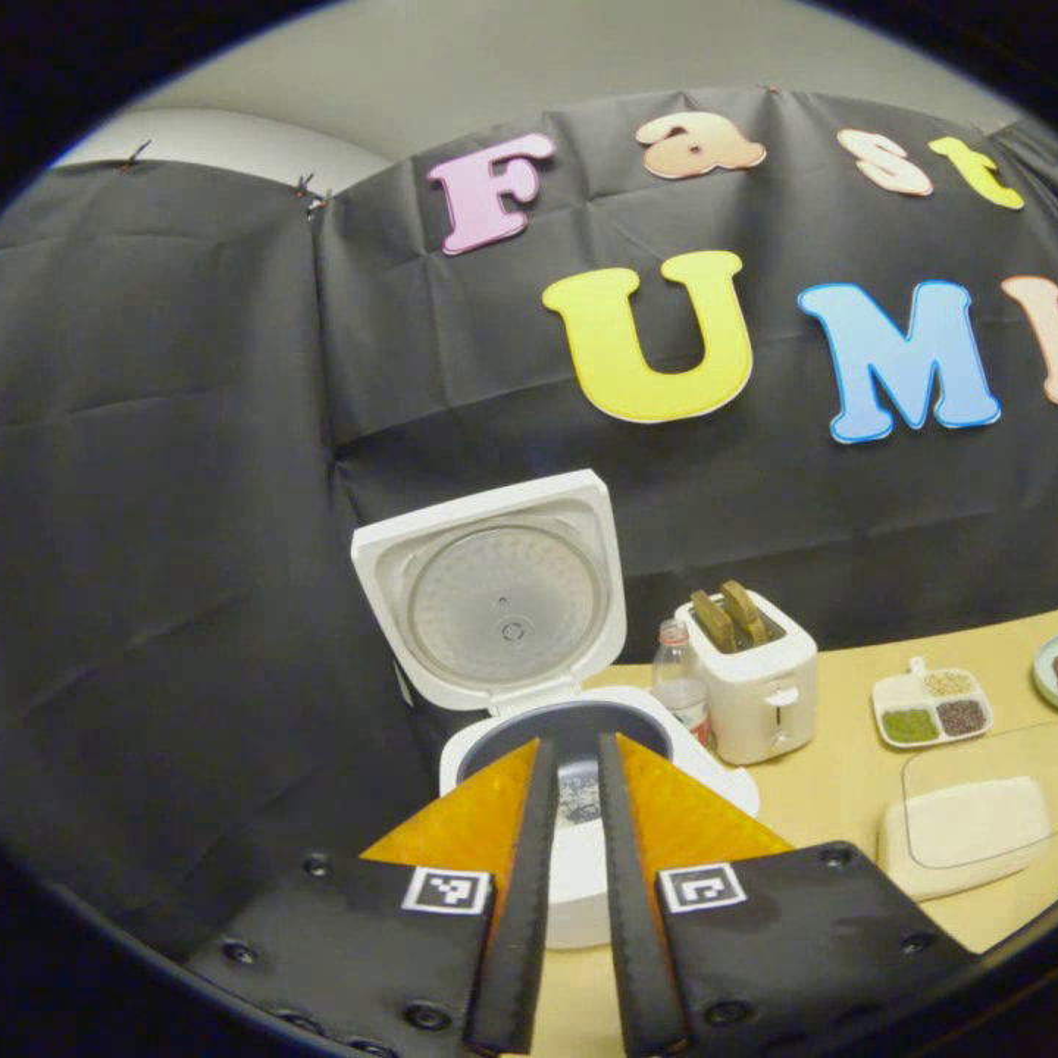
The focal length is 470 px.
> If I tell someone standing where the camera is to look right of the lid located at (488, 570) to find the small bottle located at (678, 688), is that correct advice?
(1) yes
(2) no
(1)
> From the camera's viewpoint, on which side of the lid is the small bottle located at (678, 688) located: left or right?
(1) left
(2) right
(2)
